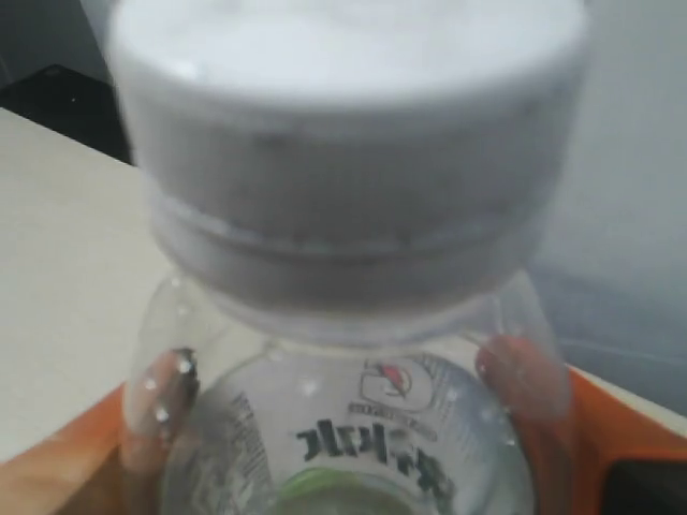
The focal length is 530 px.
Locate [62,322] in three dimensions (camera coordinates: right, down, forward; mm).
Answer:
(-155, 48, 295)

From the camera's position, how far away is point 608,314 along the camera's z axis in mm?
326

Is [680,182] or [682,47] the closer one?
[682,47]

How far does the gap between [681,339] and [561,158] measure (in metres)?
0.128

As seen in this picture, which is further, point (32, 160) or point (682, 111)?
point (32, 160)

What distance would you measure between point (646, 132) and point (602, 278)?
0.310 ft

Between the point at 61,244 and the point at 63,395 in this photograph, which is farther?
the point at 61,244

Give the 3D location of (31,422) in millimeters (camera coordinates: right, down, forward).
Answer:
(-145, 87, 250)

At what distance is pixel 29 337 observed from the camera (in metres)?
0.287

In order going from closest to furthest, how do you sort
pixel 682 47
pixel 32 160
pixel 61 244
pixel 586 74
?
1. pixel 682 47
2. pixel 586 74
3. pixel 61 244
4. pixel 32 160

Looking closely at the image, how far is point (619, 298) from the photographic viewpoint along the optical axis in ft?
1.035

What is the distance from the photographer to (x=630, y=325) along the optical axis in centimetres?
32.1

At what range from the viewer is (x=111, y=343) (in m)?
0.286

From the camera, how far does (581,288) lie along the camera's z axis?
327 mm

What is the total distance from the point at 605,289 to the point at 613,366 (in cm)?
6.0

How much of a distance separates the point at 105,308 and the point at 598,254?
0.284m

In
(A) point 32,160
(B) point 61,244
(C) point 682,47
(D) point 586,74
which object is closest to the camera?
(C) point 682,47

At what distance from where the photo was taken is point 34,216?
36.5 centimetres

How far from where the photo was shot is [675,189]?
0.865ft

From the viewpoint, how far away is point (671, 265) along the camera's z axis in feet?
0.941

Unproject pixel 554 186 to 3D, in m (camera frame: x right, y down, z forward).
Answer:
(0.121, -0.028, 0.303)

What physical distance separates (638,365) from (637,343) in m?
0.017

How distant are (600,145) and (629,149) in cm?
1.3
